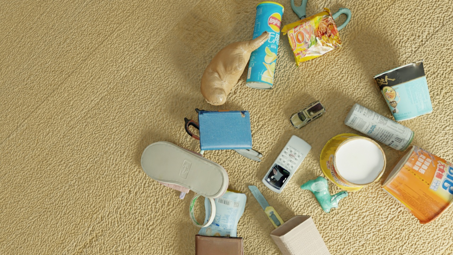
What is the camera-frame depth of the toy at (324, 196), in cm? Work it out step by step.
Edges: (309, 180), (337, 207)
Real span across the line of sight ~ 9.5 cm
Span in pixels = sqrt((337 - 309)**2 + (207 - 180)**2) = 39 px
Focal length ~ 320 px
Distance = focal length * real span / span in pixels = 320 * 9.5 / 39 = 77.9 cm
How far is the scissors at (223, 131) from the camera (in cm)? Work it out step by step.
Edges: (184, 118), (260, 160)
Real span across the line of sight ~ 22.7 cm
Span in pixels = sqrt((260 - 184)**2 + (160 - 118)**2) = 87 px
Distance = focal length * real span / span in pixels = 320 * 22.7 / 87 = 83.5 cm
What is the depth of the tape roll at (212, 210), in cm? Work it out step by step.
Edges: (199, 195), (199, 227)
Real span across the line of sight ~ 8.2 cm
Span in pixels = 227 - 195 = 32 px
Distance = focal length * real span / span in pixels = 320 * 8.2 / 32 = 82.0 cm
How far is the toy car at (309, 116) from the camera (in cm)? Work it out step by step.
Edges: (291, 124), (323, 105)
Real span across the line of sight ~ 9.2 cm
Span in pixels = sqrt((323 - 291)**2 + (124 - 105)**2) = 37 px
Distance = focal length * real span / span in pixels = 320 * 9.2 / 37 = 79.6 cm
